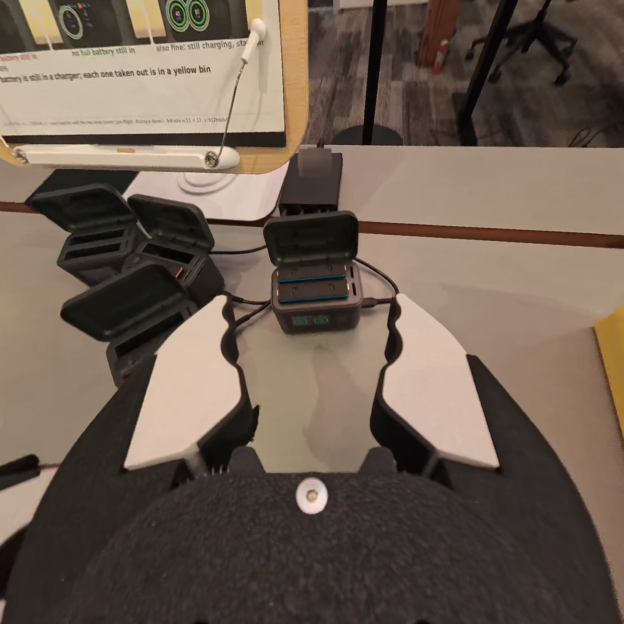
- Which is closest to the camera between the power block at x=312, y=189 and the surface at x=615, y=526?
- The surface at x=615, y=526.
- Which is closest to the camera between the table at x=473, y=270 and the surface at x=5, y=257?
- The table at x=473, y=270.
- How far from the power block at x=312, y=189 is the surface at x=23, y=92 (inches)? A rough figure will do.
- 11 inches.
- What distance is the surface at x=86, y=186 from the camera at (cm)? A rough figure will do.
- 24 centimetres.
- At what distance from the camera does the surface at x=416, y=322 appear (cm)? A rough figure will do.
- 10 centimetres.
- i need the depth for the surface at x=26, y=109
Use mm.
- 234 millimetres.
